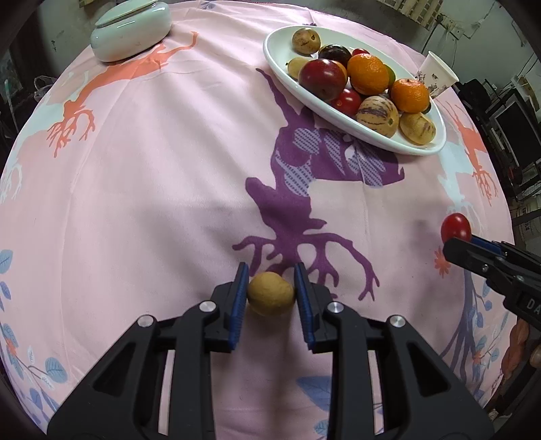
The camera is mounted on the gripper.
Length of the straight line joining the spot at pixel x=406, y=130 and the spot at pixel x=289, y=244?
[a] 30 cm [b] 18 cm
b

Let me know the depth of the spot at pixel x=184, y=216.
[a] 13 cm [b] 27 cm
a

Which of the spot at pixel x=289, y=244 and the spot at pixel x=406, y=130 is at the greater distance from the camera?
[a] the spot at pixel x=289, y=244 [b] the spot at pixel x=406, y=130
b

Depth of the spot at pixel x=180, y=70 from the viewer?
[a] 33 cm [b] 18 cm
b

Find the distance between the spot at pixel x=190, y=117 and the camera.
[a] 16 cm [b] 8 cm
a

Give me the direct distance from the spot at pixel x=190, y=117 to the spot at pixel x=180, y=70.
[a] 5 cm [b] 9 cm
b

If I'm looking through this camera, how far away is the spot at pixel x=227, y=204?
[a] 14 cm [b] 26 cm
a

